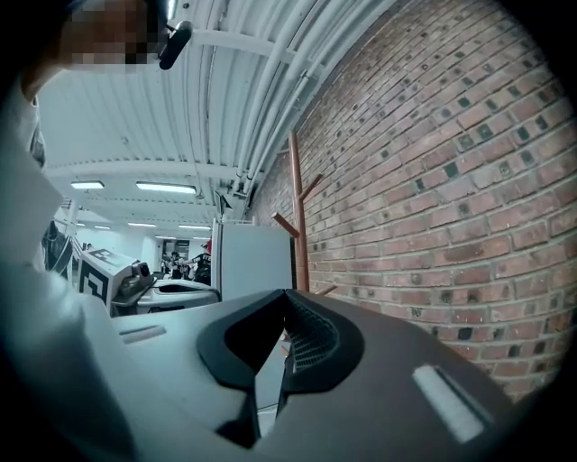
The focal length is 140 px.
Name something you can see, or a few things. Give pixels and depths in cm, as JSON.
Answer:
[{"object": "rack", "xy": [298, 214], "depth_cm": 37.0}]

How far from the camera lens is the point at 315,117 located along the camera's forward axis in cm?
85.1

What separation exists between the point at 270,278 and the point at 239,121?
178.6 centimetres

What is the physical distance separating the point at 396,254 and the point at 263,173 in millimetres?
2126

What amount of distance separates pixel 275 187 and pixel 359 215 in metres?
1.181

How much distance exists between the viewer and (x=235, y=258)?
0.796m

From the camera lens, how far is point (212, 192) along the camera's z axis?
9.383 ft

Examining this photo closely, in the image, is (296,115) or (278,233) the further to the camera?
(296,115)

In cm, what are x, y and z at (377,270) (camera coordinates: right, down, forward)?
(33.5, 15.9, 45.2)

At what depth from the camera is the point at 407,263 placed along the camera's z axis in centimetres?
35.3

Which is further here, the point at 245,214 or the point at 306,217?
the point at 245,214

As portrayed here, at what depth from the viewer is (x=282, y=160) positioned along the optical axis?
1398 mm

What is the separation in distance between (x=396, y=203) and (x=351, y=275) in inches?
14.03

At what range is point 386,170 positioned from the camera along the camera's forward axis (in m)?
0.424

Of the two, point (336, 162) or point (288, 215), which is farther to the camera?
point (288, 215)

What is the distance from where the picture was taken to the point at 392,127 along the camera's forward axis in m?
0.372

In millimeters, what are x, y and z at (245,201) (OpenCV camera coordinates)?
(-913, -562, 2731)

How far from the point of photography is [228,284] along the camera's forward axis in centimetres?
74.1
